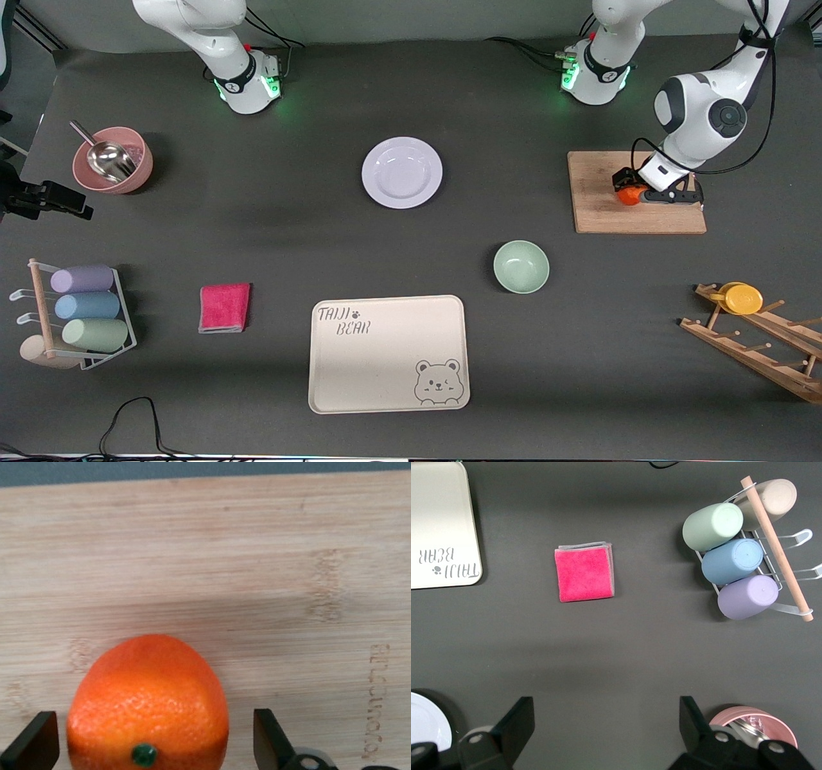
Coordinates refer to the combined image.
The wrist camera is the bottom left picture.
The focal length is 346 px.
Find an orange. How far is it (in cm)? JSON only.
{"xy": [148, 722], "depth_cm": 12.0}
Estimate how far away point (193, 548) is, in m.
0.16
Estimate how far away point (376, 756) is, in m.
0.19
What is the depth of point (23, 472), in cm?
16.6
